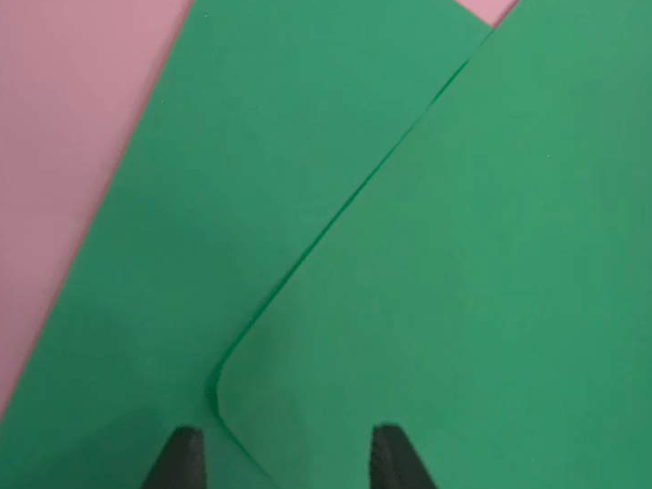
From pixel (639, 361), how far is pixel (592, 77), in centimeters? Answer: That's roughly 7.1 centimeters.
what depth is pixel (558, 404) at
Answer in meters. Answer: I'd estimate 0.155 meters.
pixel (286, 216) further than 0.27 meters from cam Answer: No
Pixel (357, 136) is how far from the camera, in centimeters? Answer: Its depth is about 13.2 centimeters.
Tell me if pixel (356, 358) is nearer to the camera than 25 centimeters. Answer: Yes
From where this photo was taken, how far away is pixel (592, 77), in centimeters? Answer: Pixel (592, 77) sits about 16.8 centimeters away.
